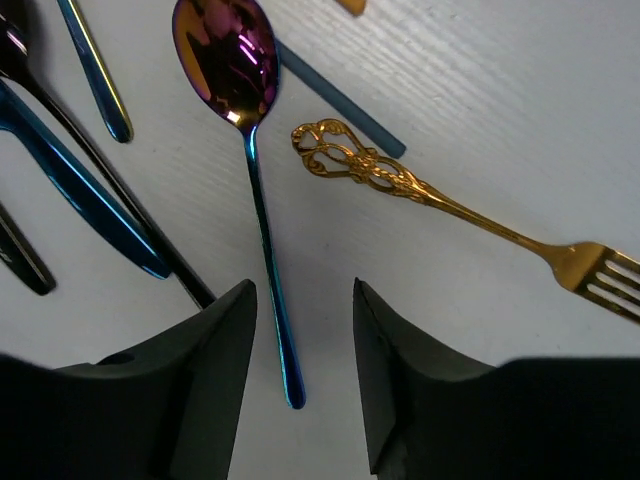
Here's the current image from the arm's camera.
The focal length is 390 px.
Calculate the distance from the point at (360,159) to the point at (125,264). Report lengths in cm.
13.2 cm
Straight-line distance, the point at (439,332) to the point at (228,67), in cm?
16.2 cm
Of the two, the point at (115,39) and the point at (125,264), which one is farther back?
the point at (125,264)
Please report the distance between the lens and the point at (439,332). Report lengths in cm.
20.7 cm
